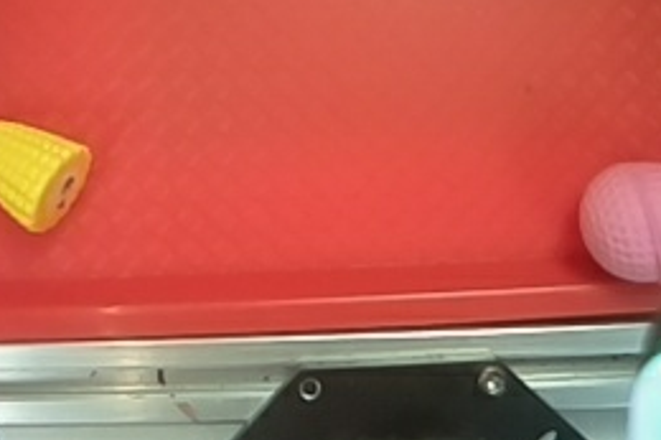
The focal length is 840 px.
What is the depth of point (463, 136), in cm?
29.6
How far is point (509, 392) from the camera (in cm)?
26.8
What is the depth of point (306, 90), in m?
0.297
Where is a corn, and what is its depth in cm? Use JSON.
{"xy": [29, 169], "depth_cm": 26.8}
